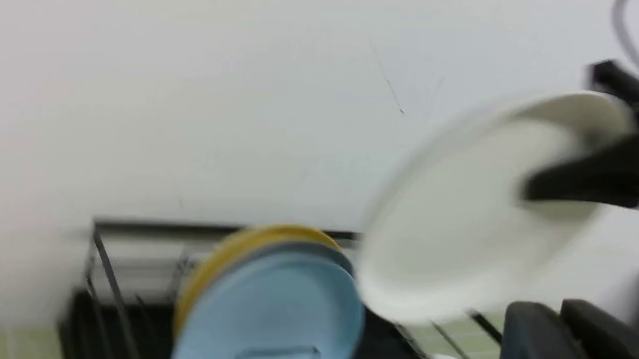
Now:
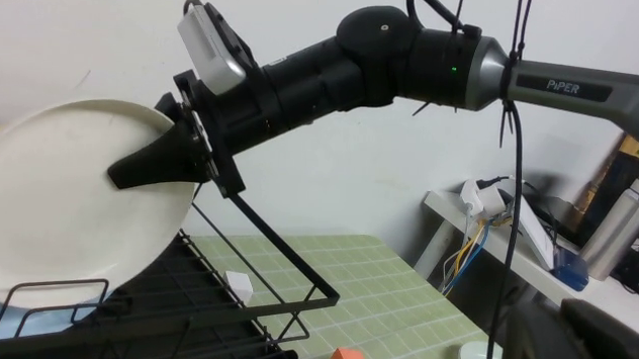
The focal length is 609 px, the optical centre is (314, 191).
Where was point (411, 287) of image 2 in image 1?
out of view
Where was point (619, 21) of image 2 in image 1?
out of view
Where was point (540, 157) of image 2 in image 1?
out of view
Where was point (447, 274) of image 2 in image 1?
out of view
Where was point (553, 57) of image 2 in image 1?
out of view
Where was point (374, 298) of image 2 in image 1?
out of view
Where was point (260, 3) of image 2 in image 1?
[454, 88]
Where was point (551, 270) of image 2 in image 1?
out of view
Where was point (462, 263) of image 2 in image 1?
out of view
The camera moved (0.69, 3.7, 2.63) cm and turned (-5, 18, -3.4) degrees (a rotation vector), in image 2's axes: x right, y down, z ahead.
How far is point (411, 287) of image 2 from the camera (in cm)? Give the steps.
Match in image 1: out of view, so can't triangulate
Depth by eye ≈ 120.8 cm
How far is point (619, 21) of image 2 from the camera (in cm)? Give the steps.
Match in image 1: out of view, so can't triangulate
Depth by eye ≈ 143.4 cm
